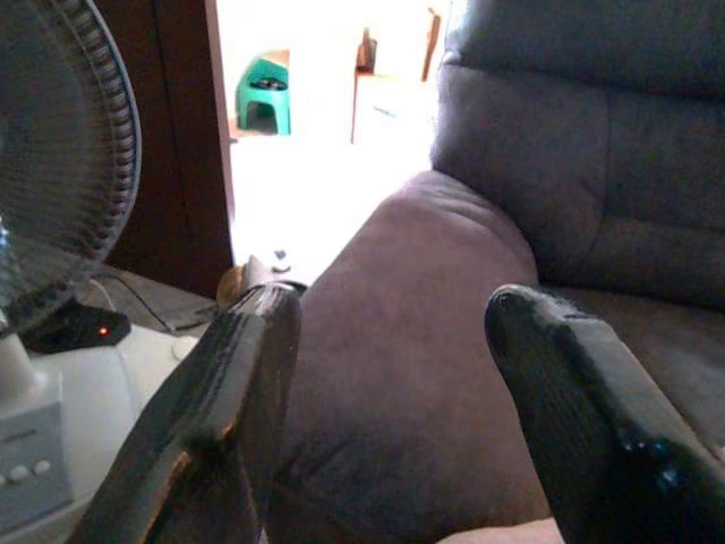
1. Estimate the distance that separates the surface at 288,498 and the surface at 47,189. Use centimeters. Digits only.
31.7
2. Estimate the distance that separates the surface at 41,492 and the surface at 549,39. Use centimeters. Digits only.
84.5
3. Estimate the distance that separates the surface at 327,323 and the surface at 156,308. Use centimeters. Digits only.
101.7
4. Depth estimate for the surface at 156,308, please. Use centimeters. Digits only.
125.4
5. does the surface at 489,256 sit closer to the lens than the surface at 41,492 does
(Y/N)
N
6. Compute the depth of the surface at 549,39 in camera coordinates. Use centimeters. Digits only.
67.2
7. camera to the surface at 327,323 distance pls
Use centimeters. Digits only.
40.0
